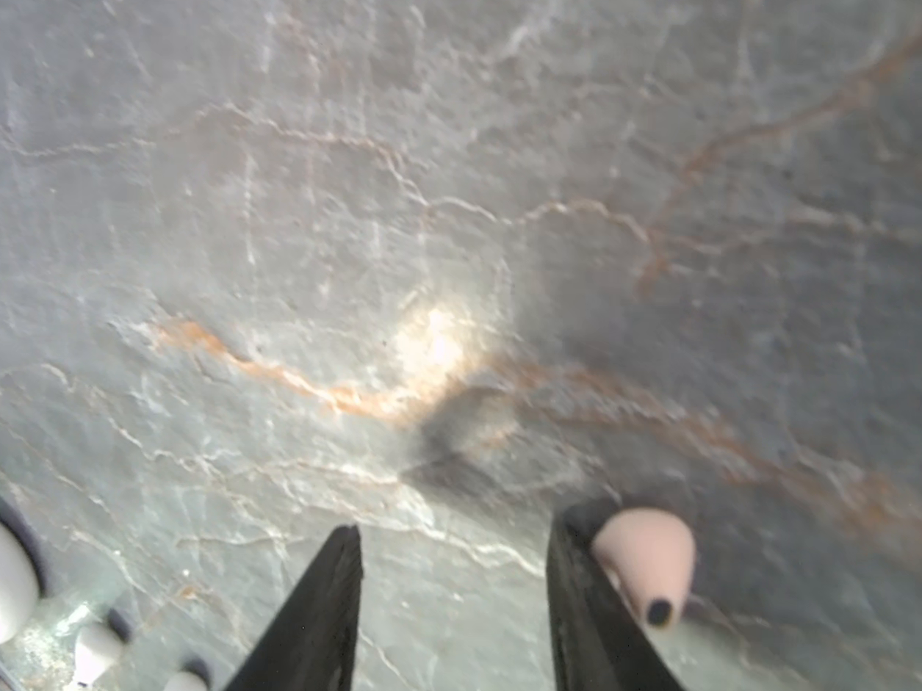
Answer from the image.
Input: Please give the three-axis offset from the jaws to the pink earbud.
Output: Right 33 mm, up 12 mm and back 6 mm
